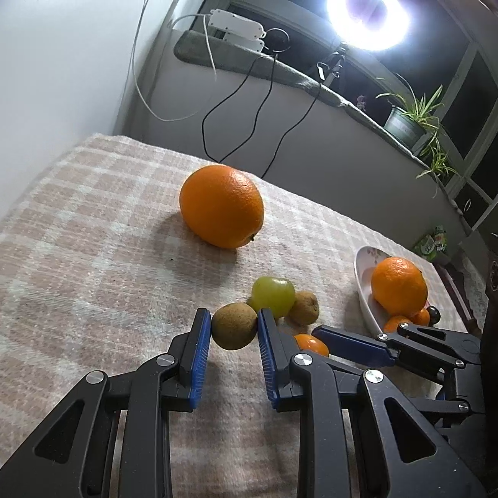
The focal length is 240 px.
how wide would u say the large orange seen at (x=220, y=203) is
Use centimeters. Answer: Something like 7.2 centimeters.
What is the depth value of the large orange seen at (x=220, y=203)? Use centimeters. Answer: It's about 17.1 centimeters away.
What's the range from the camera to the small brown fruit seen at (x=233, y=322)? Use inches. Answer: Roughly 4.5 inches from the viewpoint.
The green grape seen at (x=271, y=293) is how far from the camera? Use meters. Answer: Roughly 0.165 meters.
